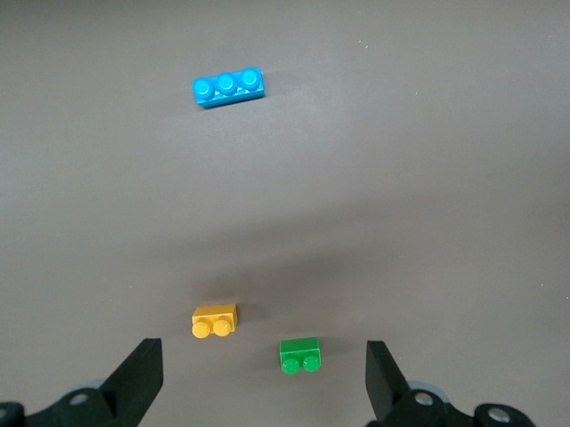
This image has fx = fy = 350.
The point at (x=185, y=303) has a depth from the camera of 56.0 cm.
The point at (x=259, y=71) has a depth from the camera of 45.5 cm.
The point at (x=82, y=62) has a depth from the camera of 49.0 cm.
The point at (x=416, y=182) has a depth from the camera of 54.0 cm.
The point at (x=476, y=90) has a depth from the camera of 51.9 cm.
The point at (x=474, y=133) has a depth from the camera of 53.0 cm.
